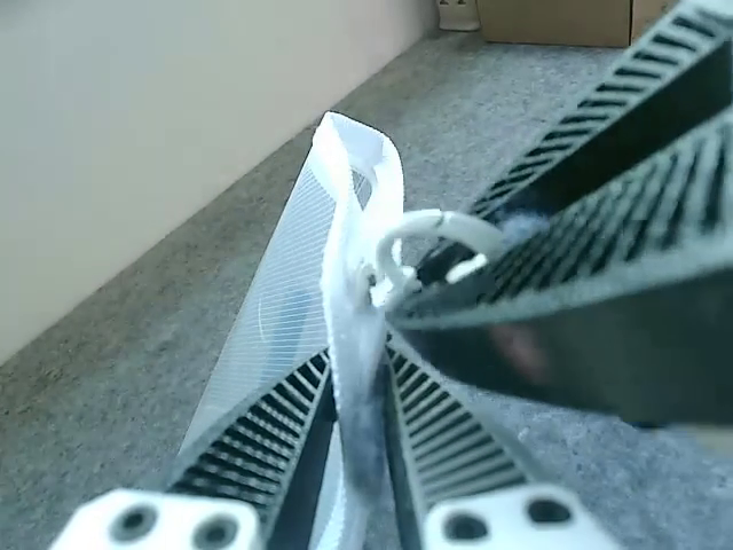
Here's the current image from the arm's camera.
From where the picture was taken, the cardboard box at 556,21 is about 0.48 m away.
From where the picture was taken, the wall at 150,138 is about 0.46 m away.
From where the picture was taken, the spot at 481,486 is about 0.08 m away.
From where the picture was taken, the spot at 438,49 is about 0.57 m away.
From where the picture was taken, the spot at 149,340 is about 0.38 m away.
